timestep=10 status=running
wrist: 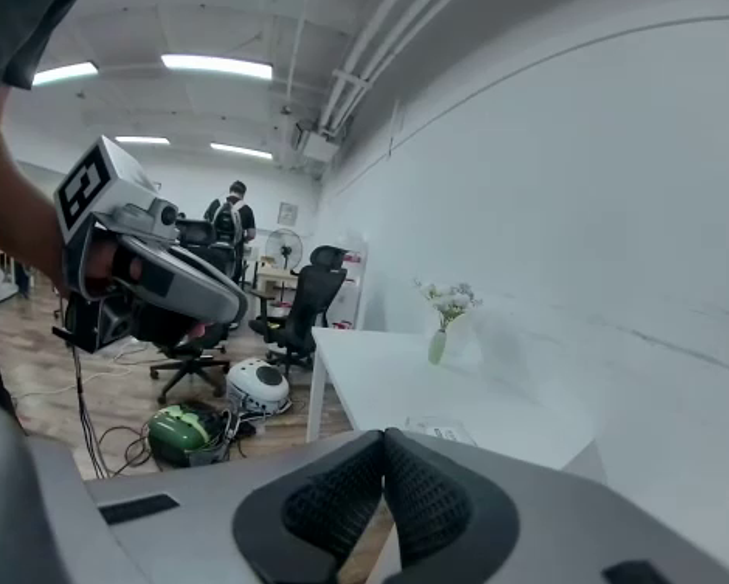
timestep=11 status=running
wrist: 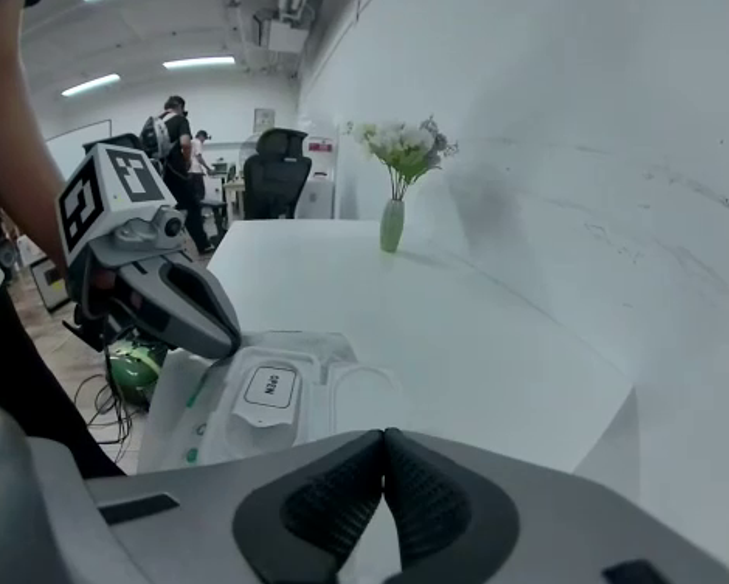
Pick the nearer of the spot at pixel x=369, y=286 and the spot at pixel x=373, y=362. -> spot at pixel x=373, y=362
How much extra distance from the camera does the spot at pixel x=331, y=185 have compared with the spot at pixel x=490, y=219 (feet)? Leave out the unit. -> 4.9
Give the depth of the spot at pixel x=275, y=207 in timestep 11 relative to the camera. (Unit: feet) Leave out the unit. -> 5.4
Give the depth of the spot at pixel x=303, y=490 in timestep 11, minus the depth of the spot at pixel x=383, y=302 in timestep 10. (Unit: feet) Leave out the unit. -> -6.3
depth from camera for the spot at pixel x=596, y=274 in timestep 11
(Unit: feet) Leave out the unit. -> 1.1
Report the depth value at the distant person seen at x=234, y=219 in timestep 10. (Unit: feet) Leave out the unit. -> 8.4
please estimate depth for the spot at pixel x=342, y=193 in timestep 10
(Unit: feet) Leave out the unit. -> 12.8
